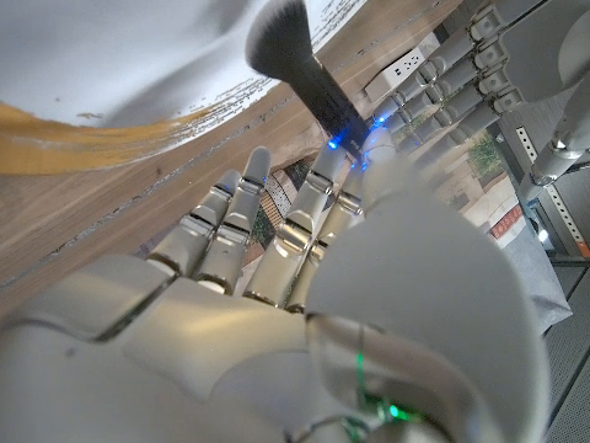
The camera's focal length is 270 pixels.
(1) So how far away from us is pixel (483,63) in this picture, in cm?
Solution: 24.0 centimeters.
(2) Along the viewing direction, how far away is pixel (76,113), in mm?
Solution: 116 millimeters.
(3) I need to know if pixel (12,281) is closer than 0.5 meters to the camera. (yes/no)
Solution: Yes.
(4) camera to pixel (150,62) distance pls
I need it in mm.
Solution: 121 millimeters.
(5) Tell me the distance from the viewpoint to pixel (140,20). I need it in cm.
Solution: 10.0 centimeters.
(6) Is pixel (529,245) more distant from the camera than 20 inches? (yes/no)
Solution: Yes.
